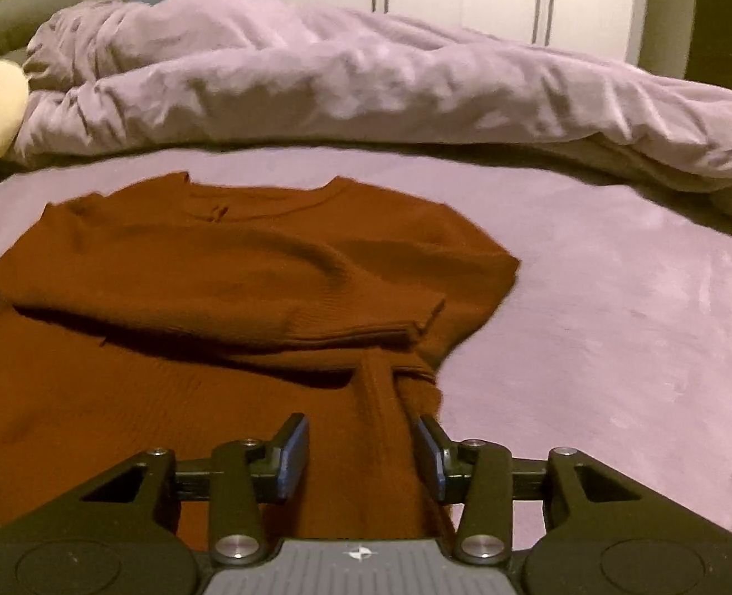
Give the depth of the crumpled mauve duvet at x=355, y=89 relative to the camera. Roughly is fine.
The camera is 46 cm from the crumpled mauve duvet at x=355, y=89.
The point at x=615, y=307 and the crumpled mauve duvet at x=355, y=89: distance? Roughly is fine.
About 38 cm.
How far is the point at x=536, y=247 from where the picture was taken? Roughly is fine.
Approximately 31 cm.
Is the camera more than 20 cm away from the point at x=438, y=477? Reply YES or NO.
NO
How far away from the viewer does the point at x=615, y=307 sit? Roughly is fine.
26 cm from the camera.
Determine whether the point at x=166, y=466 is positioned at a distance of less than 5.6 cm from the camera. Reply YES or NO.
NO
